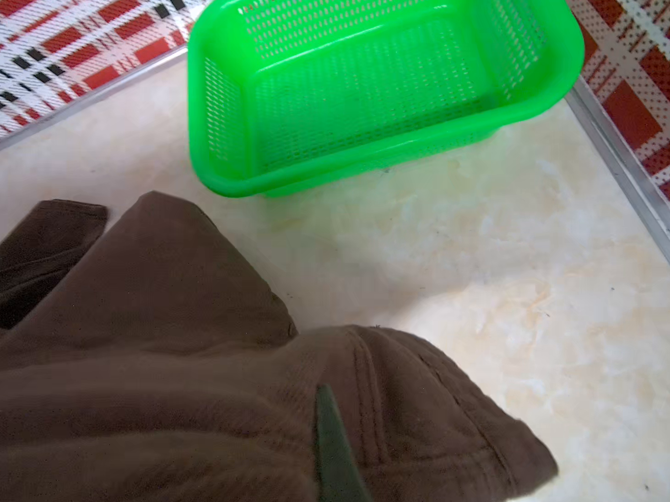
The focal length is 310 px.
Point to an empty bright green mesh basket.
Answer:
(374,93)

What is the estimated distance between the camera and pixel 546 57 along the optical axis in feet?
0.98

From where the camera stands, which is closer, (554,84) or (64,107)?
(554,84)

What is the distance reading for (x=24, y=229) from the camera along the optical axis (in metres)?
0.40

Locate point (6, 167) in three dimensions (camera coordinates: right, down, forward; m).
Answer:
(-0.625, -0.147, 0.511)

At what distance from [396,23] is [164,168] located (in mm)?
391

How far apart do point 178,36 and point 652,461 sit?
2.562 ft

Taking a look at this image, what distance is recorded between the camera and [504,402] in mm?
309

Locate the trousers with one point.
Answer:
(146, 373)

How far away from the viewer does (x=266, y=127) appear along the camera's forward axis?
430 millimetres

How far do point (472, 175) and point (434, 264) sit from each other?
109 mm

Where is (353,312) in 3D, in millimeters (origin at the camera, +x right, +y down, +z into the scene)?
(18, 64, 349)

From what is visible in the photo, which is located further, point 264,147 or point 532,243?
point 264,147

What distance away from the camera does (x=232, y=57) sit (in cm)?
42.0

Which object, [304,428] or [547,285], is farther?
[547,285]

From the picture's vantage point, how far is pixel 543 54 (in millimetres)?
301

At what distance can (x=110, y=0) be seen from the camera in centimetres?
42.9

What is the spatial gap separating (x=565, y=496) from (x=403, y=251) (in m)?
0.23

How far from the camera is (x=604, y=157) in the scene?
14.83 inches
